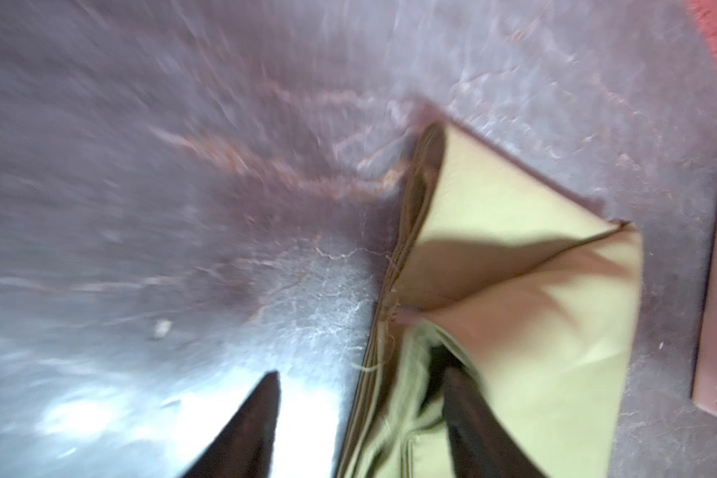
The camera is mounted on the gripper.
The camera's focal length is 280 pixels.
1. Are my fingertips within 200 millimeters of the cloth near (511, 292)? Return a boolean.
true
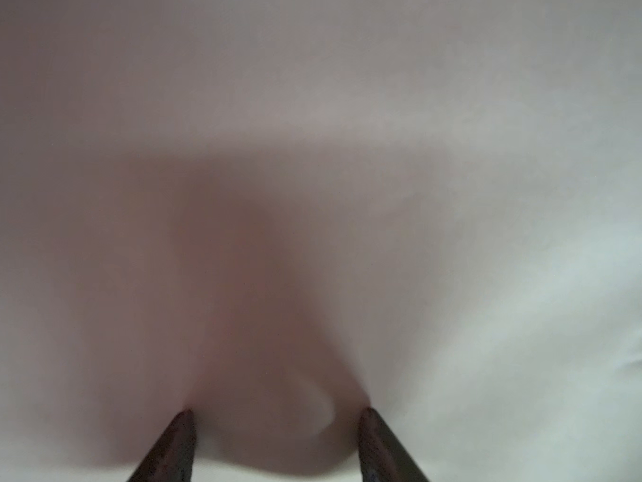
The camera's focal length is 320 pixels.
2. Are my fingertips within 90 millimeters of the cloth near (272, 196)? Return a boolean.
true
